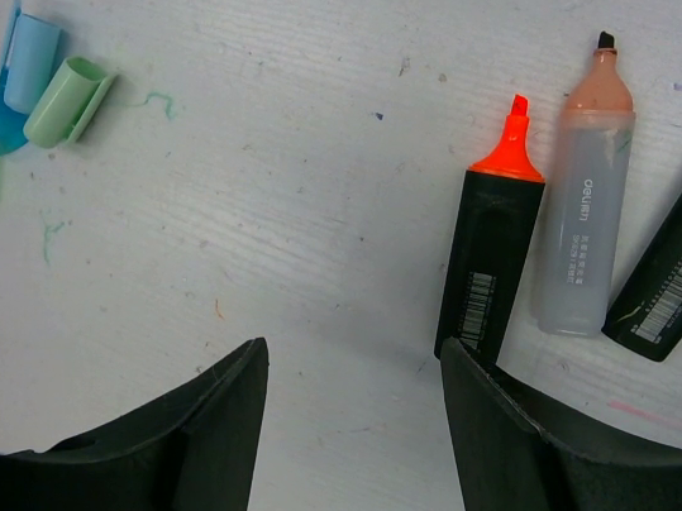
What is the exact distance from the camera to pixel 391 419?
209mm

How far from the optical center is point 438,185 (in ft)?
0.622

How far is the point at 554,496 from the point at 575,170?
12.8cm

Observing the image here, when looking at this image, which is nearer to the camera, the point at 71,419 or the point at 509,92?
the point at 509,92

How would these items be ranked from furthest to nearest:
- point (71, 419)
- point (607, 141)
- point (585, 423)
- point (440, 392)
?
point (71, 419) → point (440, 392) → point (607, 141) → point (585, 423)

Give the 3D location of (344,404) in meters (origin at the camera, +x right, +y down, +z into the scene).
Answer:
(0.002, 0.064, 0.214)

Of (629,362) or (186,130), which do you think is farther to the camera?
(186,130)

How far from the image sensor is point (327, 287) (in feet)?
0.685

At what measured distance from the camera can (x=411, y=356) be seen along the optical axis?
203mm

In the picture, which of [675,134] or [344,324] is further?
[344,324]

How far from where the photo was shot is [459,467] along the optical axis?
0.394 ft

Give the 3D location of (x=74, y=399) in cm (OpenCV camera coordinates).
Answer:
(-13.7, 7.4, 25.7)

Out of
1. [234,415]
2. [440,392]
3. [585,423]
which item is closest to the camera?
[585,423]

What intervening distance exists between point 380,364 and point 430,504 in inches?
2.57

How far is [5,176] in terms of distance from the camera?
0.248 meters

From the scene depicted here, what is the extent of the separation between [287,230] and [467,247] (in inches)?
2.97

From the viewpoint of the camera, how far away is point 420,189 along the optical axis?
19.2cm

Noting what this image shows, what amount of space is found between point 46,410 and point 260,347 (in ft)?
0.641

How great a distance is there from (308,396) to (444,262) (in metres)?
0.085

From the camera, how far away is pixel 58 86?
20.6cm

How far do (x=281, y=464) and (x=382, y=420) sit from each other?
0.055m

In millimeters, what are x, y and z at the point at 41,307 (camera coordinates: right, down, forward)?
(-152, 27, 254)

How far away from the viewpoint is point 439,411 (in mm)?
203
